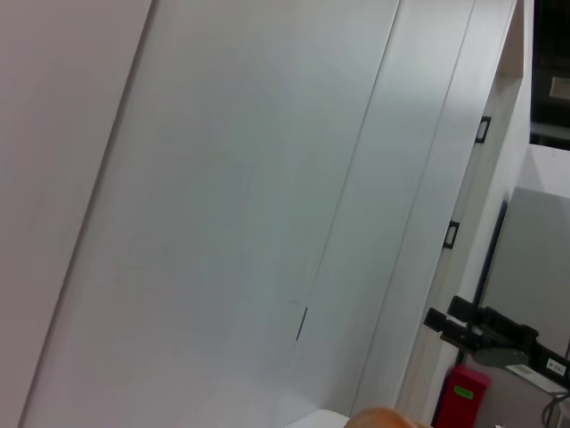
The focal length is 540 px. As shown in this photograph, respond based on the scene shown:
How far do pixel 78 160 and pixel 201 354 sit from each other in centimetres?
22.5

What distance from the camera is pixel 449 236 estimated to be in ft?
4.598

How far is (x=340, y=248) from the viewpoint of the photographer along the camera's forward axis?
2.299 feet

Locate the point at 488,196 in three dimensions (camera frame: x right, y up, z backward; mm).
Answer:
(545, 52, -1422)

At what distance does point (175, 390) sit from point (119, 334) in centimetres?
10.4

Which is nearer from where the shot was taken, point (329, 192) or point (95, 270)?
point (95, 270)

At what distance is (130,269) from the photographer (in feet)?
1.165

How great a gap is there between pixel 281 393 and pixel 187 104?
410 millimetres

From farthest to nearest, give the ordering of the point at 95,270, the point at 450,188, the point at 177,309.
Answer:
the point at 450,188 > the point at 177,309 > the point at 95,270

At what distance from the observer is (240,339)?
20.39 inches

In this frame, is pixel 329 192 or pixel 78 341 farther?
pixel 329 192

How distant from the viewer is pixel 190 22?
13.78 inches

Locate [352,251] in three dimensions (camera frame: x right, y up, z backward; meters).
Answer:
(0.100, -0.047, -0.742)

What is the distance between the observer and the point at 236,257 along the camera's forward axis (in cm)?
47.2

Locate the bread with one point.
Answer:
(385,417)

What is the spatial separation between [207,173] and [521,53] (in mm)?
1250

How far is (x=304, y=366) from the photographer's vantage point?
0.695 meters

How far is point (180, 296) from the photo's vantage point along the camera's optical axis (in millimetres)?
412
